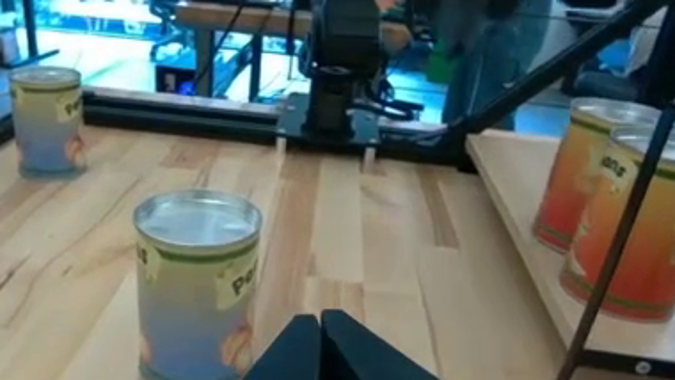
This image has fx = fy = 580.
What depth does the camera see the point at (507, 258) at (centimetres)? 51.6
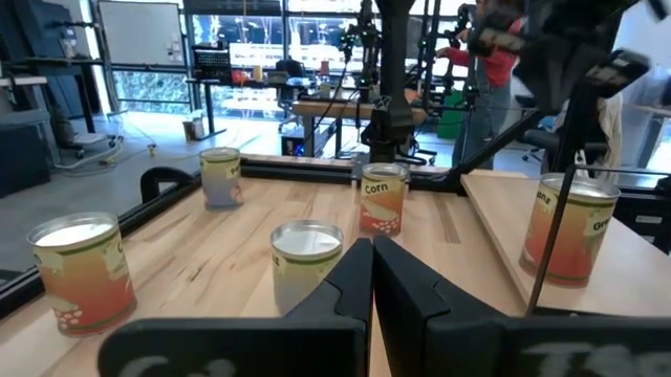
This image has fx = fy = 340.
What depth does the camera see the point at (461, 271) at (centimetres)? 44.0
